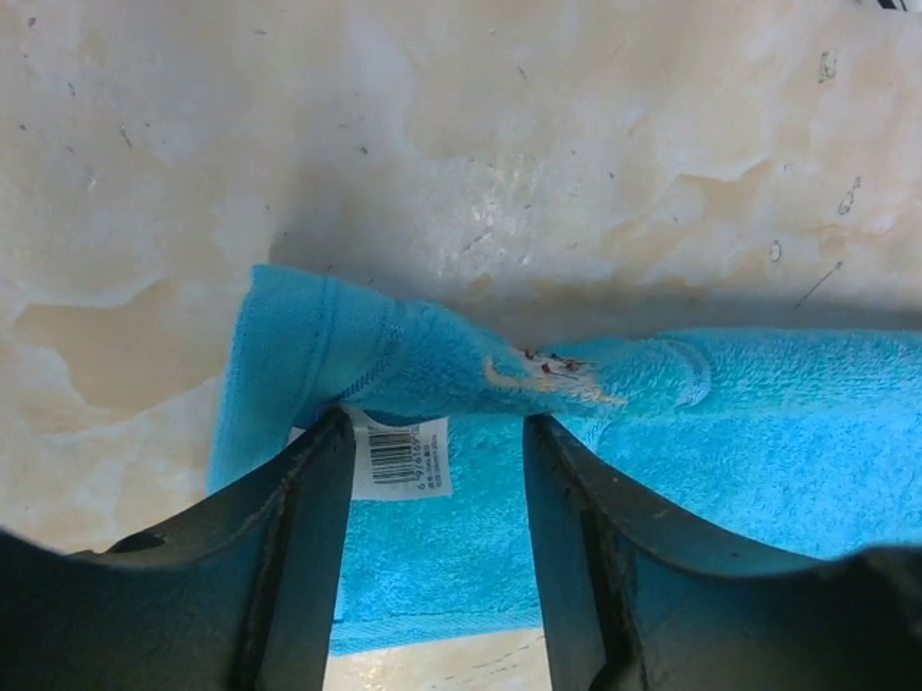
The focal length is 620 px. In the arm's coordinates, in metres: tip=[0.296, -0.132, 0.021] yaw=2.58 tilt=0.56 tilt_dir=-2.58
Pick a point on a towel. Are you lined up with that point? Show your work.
Towel: pixel (839, 439)
Going straight down, the gripper lands at: (435, 426)
Error right in the image ≈ 0.130 m
Error up in the image ≈ -0.023 m
Image right, in the arm's axes = (cos(yaw), sin(yaw)) = (cos(2.58), sin(2.58)) = (-0.846, 0.533)
Image up, in the arm's axes = (-sin(yaw), cos(yaw)) = (-0.533, -0.846)
Move = error right · image right + error up · image up = 0.130 · (-0.846, 0.533) + (-0.023) · (-0.533, -0.846) = (-0.098, 0.089) m
Target = tip + move = (0.296, -0.132) + (-0.098, 0.089) = (0.198, -0.043) m
Distance to move = √((-0.098)² + 0.089²) = 0.132 m
Lined up (within 0.02 m)? 0.132 ≥ 0.02, so no
